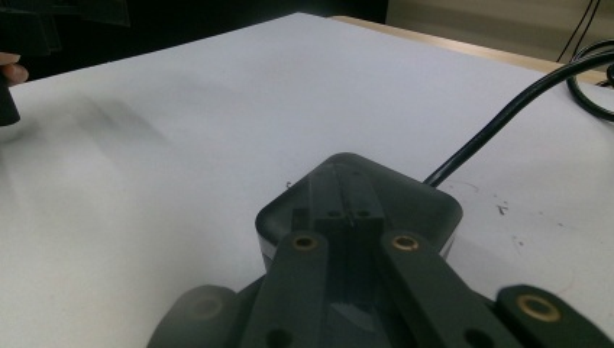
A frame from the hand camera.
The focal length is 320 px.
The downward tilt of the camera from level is 40 degrees.
